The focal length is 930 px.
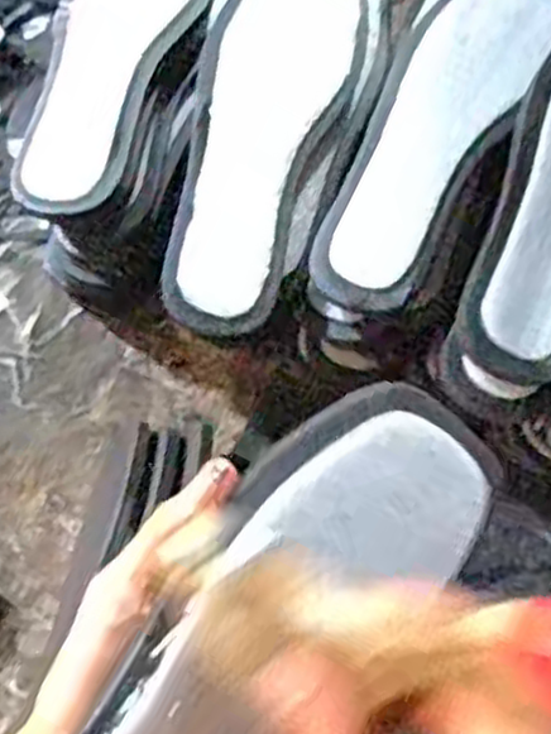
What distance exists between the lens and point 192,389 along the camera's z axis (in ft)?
2.18

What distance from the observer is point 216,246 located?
0.52 metres

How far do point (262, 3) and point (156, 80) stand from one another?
3.04 inches

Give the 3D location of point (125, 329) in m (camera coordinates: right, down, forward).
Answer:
(-0.110, -0.028, 0.676)

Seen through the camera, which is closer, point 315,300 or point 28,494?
point 315,300

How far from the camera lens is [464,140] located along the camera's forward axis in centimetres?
52.5

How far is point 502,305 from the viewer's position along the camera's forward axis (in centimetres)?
48.4

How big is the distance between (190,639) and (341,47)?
38.3 centimetres

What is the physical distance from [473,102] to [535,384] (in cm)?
16.7

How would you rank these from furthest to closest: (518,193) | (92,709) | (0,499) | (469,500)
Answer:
(0,499) → (518,193) → (469,500) → (92,709)

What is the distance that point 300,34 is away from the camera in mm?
550

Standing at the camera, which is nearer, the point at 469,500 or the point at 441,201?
the point at 469,500

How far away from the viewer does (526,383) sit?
19.20 inches

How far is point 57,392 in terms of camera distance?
2.162ft

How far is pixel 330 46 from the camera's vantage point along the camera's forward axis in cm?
55.3

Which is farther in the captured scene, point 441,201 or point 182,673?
point 441,201

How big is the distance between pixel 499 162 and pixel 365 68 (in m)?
0.10

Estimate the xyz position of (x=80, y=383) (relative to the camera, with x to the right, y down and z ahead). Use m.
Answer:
(-0.140, 0.012, 0.662)

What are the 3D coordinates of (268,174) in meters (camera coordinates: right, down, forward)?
(-0.004, -0.110, 0.532)

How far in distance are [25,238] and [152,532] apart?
1.515 feet

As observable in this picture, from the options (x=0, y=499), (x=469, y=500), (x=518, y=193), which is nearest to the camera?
(x=469, y=500)

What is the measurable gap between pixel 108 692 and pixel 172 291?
263 mm

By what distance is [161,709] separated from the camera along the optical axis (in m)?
0.30
